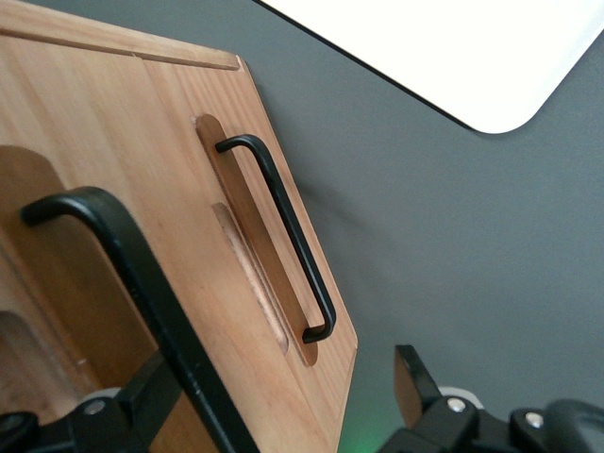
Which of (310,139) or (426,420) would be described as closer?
(426,420)

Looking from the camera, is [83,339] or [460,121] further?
[460,121]

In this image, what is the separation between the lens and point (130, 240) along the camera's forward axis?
11.8 centimetres

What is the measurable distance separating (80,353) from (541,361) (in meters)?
0.433

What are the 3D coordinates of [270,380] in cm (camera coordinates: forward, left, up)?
(23.3, 2.3, -9.9)

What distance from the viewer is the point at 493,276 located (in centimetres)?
36.8

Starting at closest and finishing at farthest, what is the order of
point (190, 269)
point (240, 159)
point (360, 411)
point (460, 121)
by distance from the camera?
point (190, 269)
point (240, 159)
point (460, 121)
point (360, 411)

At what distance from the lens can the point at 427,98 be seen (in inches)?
12.68

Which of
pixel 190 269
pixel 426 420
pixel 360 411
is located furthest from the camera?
pixel 360 411

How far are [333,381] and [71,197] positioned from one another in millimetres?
274

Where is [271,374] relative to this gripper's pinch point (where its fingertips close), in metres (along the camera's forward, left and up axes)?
(0.080, 0.013, -0.042)

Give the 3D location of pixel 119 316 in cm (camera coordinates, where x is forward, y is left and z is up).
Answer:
(14.1, 7.3, -3.5)

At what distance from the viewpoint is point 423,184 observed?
355mm

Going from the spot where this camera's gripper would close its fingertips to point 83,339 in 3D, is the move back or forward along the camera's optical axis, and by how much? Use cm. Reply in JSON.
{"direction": "back", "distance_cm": 3.0}

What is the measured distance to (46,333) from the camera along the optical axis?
0.389 feet

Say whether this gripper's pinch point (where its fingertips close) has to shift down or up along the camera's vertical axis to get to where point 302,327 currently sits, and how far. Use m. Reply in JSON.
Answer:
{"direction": "down", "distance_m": 0.027}

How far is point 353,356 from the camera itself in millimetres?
402

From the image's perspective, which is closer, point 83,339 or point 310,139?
point 83,339

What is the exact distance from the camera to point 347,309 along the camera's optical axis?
0.428 metres

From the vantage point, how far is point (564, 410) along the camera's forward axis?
3.56 inches

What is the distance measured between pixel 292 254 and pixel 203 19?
0.248m

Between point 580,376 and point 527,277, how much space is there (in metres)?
0.128

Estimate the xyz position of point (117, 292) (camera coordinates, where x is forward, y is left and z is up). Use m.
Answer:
(0.143, 0.075, -0.026)

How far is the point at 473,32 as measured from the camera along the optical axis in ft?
0.974

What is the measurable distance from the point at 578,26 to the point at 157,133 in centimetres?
31.9

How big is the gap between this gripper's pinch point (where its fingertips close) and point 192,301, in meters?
0.062

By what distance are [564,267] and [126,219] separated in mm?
384
